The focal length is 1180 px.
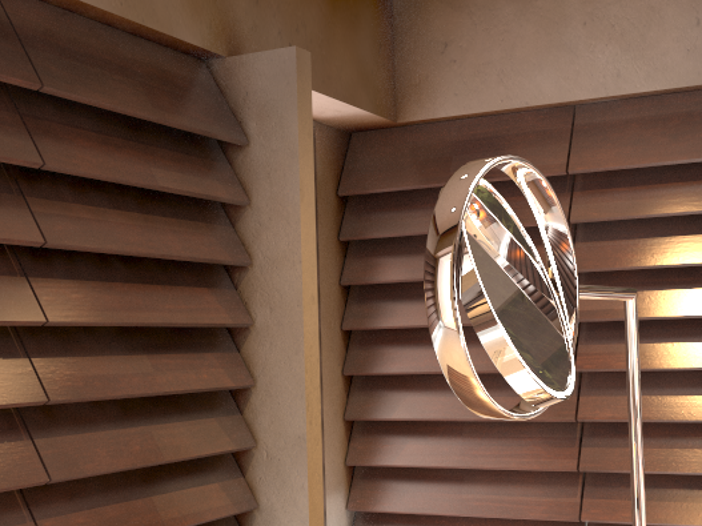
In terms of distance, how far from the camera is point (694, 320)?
4.45 metres

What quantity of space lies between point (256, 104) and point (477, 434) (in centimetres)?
177

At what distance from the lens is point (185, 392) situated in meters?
3.32

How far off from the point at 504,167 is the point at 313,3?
3.62 meters

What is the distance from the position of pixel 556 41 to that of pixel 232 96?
156cm

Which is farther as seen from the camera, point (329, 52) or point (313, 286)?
point (329, 52)

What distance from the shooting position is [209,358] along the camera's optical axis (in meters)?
3.52

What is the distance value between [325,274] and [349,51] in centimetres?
92

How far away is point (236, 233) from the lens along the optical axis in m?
3.72

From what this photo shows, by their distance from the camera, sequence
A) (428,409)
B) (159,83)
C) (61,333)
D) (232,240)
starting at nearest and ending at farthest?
(61,333) < (159,83) < (232,240) < (428,409)

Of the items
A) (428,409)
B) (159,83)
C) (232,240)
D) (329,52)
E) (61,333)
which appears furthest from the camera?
(428,409)

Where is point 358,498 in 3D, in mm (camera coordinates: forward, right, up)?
(4918, 33, -986)

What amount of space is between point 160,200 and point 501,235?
8.74 ft

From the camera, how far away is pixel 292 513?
11.8 ft

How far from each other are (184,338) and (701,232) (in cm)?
205

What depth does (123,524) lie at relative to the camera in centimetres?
304

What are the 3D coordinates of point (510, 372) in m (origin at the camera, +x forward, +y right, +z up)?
(0.77, 0.10, -0.07)

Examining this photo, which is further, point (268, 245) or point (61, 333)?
point (268, 245)

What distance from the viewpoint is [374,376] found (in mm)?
4999

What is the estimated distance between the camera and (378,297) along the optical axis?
4.98 m

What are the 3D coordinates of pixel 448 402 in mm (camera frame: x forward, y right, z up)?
(4783, 391, -566)

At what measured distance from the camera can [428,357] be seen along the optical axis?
4.83 metres

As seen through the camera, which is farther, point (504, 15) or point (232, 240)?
point (504, 15)
